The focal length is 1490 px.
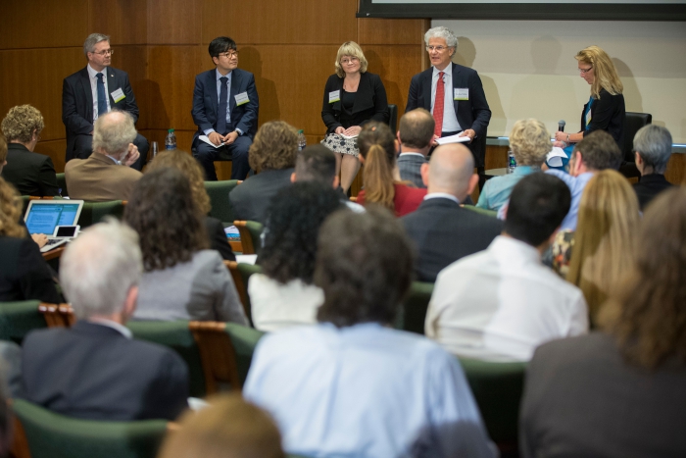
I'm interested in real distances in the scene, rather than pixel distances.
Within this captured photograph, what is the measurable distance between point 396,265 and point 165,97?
13.7 m

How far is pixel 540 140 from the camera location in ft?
26.6

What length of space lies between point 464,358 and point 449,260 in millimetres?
1897

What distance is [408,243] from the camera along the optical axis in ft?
10.9

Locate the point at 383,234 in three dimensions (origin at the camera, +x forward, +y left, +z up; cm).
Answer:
(320, -9, -1)

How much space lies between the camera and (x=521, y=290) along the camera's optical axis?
4180mm

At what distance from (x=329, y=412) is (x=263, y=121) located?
13.2 m

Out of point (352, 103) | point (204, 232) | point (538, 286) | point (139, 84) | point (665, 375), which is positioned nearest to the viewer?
point (665, 375)

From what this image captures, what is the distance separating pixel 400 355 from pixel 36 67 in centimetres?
1158

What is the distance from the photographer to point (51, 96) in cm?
1444

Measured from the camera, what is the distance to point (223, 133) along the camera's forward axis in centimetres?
1411

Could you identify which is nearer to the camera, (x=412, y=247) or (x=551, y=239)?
(x=412, y=247)

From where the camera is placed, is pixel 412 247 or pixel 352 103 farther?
pixel 352 103

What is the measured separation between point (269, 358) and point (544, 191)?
1.68 m

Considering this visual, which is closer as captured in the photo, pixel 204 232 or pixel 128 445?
pixel 128 445

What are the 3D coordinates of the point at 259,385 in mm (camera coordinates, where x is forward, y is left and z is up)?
(3199, 180, -336)

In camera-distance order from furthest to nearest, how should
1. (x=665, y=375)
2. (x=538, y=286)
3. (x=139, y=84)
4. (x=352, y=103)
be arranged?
1. (x=139, y=84)
2. (x=352, y=103)
3. (x=538, y=286)
4. (x=665, y=375)

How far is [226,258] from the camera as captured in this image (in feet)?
21.5

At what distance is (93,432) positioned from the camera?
9.83 feet

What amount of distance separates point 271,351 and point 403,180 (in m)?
4.90

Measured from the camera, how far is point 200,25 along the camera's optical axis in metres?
16.2

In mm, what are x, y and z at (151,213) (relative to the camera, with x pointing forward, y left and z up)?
(5043, 647, 53)

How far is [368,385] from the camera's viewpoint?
9.92 ft
